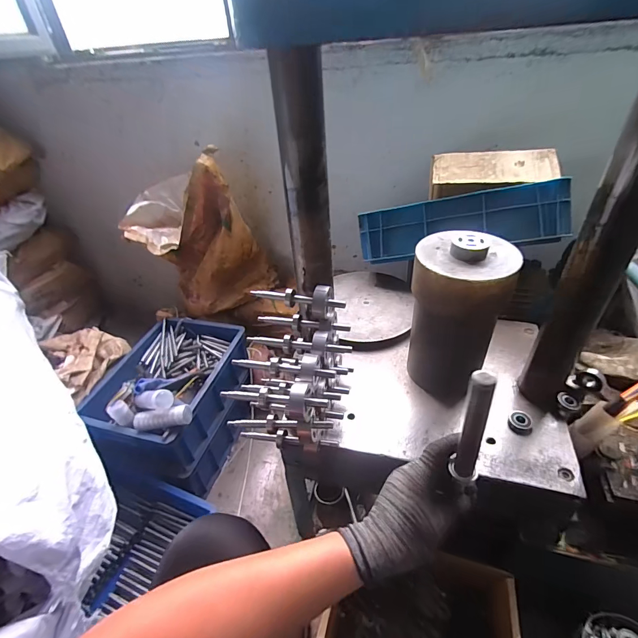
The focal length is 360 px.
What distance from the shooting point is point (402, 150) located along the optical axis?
1.03 meters

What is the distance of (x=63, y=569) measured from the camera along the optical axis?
593 mm

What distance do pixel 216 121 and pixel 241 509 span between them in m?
1.14

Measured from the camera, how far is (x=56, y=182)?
1.34 meters

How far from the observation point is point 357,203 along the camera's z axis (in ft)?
3.79

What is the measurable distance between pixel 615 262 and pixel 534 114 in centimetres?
62.8

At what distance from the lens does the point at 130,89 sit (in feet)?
3.59

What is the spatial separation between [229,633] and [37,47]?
5.245ft

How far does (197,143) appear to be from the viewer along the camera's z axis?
116.7 centimetres

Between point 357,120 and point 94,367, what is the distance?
0.99 meters

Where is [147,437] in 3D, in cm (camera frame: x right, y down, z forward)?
(-39.5, 27.3, 83.7)

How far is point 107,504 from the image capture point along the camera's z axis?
2.254 feet

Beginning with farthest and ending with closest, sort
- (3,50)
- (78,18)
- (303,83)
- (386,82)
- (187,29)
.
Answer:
(187,29), (78,18), (3,50), (386,82), (303,83)

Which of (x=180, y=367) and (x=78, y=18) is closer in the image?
(x=180, y=367)

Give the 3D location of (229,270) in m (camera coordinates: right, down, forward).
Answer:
(-0.292, -0.159, 1.193)

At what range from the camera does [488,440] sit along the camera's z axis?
58.2cm

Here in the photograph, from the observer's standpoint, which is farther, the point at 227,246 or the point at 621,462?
the point at 227,246

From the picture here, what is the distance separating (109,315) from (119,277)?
0.18m

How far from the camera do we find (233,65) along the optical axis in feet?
3.31

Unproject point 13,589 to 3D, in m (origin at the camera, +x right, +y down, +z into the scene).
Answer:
(-0.539, 0.477, 0.643)

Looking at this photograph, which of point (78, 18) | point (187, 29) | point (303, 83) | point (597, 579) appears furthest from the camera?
point (187, 29)

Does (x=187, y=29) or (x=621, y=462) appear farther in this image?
(x=187, y=29)

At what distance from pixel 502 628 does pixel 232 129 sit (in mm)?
1347
